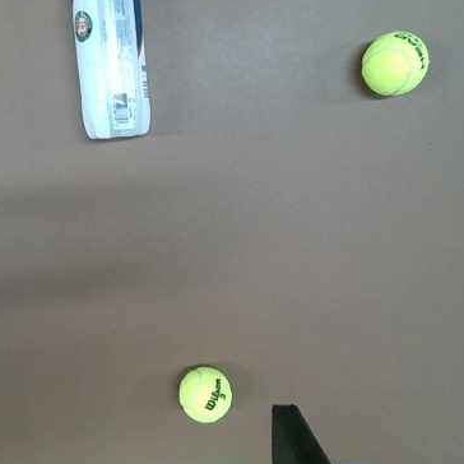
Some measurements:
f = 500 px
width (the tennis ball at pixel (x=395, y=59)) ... 67 mm
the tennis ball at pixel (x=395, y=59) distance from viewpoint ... 525 mm
